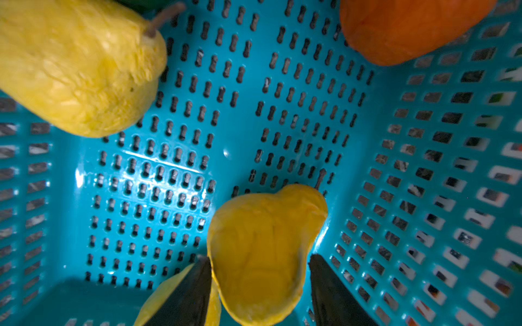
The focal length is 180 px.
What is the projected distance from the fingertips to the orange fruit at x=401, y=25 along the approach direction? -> 0.041m.
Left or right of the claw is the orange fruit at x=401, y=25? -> Right!
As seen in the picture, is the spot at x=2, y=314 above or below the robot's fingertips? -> Below.
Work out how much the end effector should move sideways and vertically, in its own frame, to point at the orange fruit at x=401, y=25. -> 0.067m to the right / 0.103m up.
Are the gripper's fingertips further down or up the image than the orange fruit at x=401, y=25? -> Down.
